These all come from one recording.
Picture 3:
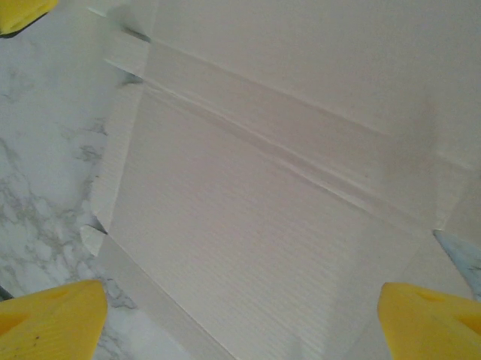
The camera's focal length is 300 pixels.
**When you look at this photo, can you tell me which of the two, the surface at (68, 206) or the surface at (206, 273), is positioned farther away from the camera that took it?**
the surface at (68, 206)

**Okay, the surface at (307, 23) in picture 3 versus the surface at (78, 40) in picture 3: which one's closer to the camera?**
the surface at (307, 23) in picture 3

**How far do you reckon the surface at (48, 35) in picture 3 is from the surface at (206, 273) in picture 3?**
10.1 inches

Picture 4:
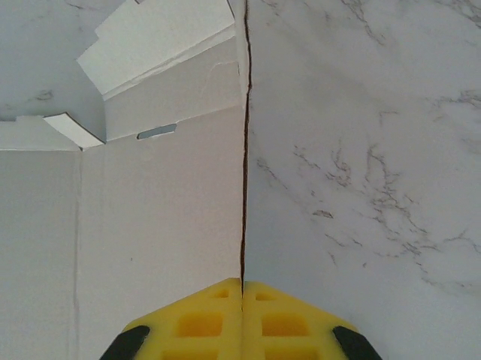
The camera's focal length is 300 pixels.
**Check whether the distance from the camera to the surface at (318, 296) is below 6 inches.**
no

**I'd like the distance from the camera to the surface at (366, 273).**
8.6 inches

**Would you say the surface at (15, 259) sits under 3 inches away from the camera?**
no

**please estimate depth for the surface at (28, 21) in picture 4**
8.7 inches

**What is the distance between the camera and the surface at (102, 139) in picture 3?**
9.4 inches

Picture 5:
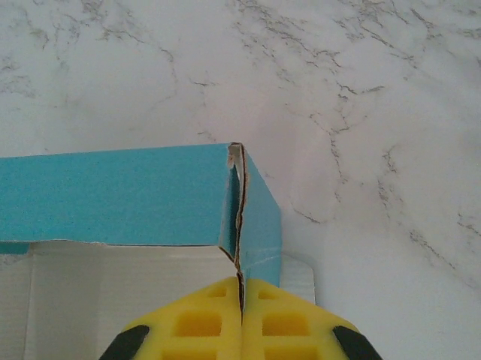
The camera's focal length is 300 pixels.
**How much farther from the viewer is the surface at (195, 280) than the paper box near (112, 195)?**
5.0 inches

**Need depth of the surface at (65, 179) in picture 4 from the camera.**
8.1 inches

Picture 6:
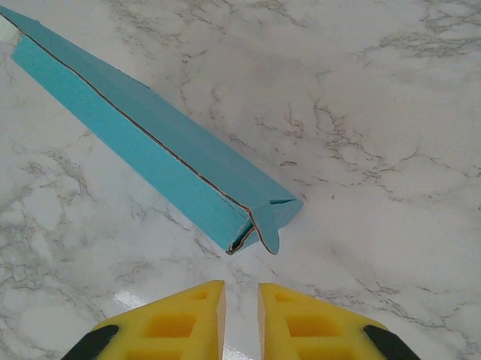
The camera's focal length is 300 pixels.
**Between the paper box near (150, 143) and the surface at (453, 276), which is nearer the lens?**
the paper box near (150, 143)

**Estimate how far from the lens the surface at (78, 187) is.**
12.7 inches

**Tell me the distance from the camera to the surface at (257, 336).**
10.1 inches

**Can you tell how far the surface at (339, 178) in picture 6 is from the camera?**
10.0 inches

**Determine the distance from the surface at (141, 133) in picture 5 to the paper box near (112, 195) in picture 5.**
6.6 inches

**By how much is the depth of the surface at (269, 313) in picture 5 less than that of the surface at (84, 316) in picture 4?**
5.1 inches

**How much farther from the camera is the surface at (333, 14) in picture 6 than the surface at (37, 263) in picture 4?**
2.8 inches

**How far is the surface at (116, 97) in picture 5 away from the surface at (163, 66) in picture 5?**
1.8 inches

